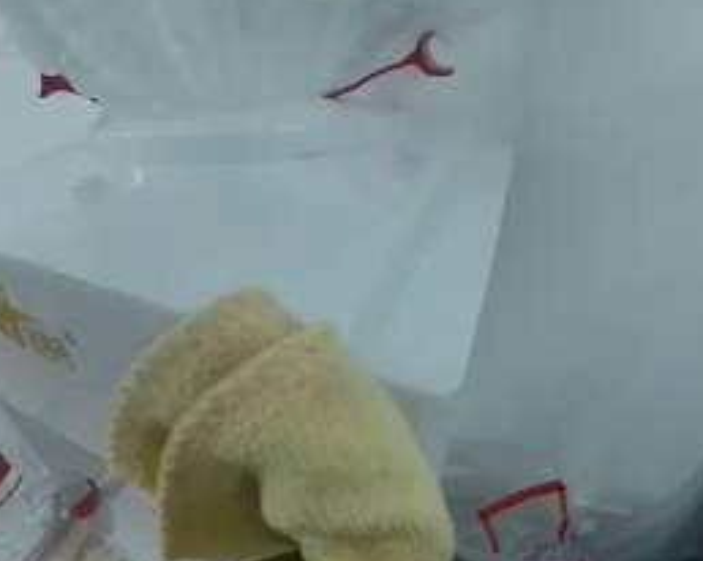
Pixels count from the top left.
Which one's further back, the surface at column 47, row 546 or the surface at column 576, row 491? The surface at column 47, row 546 is further.
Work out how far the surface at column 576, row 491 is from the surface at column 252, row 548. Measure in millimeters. They're about 518 mm apart.
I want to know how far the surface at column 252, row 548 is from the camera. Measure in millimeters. Somewhere near 87 mm.
